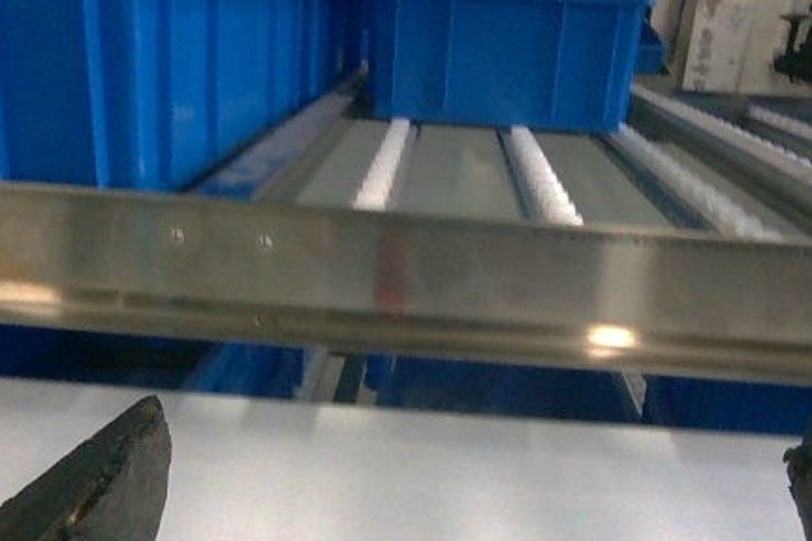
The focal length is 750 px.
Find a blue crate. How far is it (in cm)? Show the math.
Pixel: (465, 51)
Opposite edges: (370, 45), (634, 63)
Size in the image = √((634 - 370)² + (63 - 45)²) = 265 px
Physical size ≈ 32.8 cm
Distance from the camera = focal length · physical size / size in the image = 750 · 32.8 / 265 = 92.8 cm
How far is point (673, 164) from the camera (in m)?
0.810
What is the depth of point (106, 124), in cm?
45.6
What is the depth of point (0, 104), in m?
0.453
